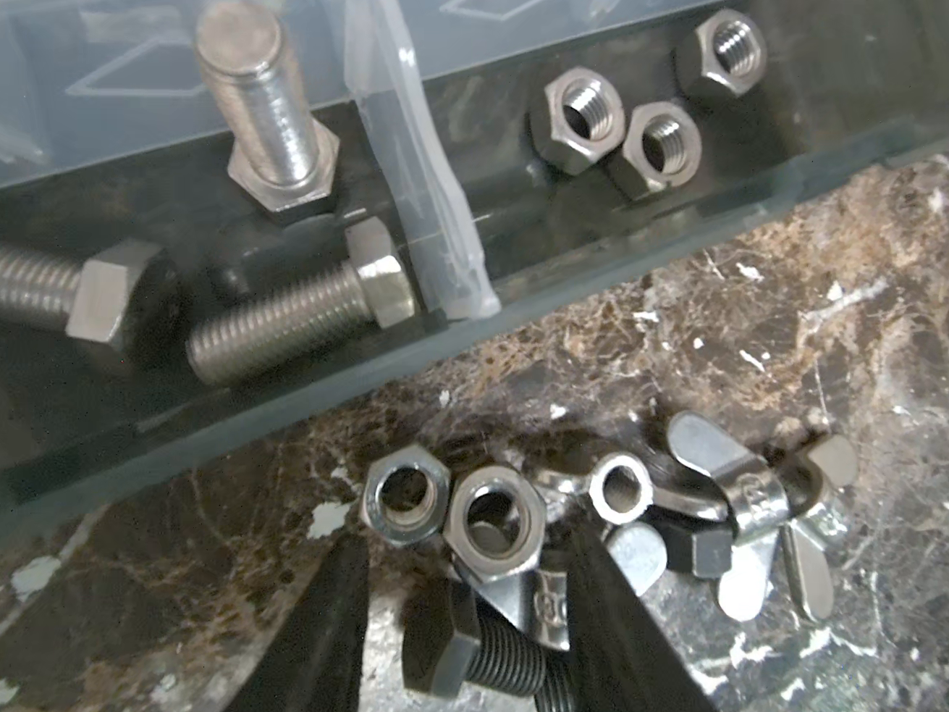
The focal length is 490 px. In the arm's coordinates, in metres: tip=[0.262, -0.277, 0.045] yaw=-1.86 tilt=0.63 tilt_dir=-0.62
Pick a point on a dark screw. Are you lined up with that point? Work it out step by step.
Dark screw: at (476, 666)
Spot straight below the gripper: (433, 518)
Error right in the image: about 0.009 m
Error up in the image: about -0.031 m
Image right, in the arm's axes = (cos(yaw), sin(yaw)) = (cos(-1.86), sin(-1.86)) = (-0.285, -0.958)
Image up, in the arm's axes = (-sin(yaw), cos(yaw)) = (0.958, -0.285)
Move = error right * image right + error up * image up = 0.009 * (-0.285, -0.958) + (-0.031) * (0.958, -0.285) = (-0.032, 0.000) m
Goal = tip + move = (0.262, -0.277) + (-0.032, 0.000) = (0.230, -0.277) m
Distance to move = sqrt((-0.032)^2 + 0.000^2) = 0.032 m
Lined up (within 0.02 m)? 0.032 >= 0.02, so no
